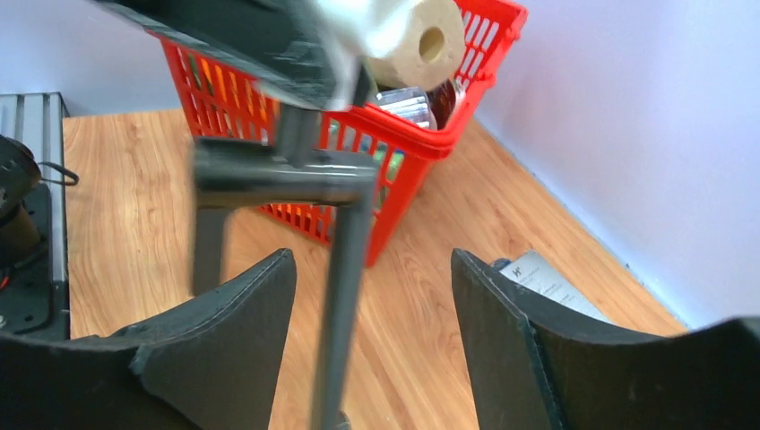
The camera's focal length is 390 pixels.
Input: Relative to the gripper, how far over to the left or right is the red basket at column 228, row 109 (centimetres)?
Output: left by 14.6
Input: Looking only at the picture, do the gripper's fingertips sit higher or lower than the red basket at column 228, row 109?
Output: lower
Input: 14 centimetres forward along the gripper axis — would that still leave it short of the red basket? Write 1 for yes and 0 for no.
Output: 1
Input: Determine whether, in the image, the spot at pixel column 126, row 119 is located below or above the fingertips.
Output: above
